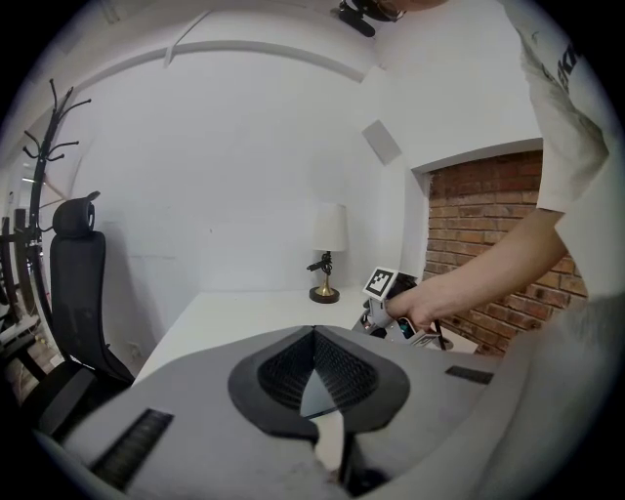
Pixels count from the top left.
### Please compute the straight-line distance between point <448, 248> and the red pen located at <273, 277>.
no red pen in this image

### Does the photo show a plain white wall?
yes

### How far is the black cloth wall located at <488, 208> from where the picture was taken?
black cloth wall not visible

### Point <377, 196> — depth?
792 millimetres

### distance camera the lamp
536 millimetres

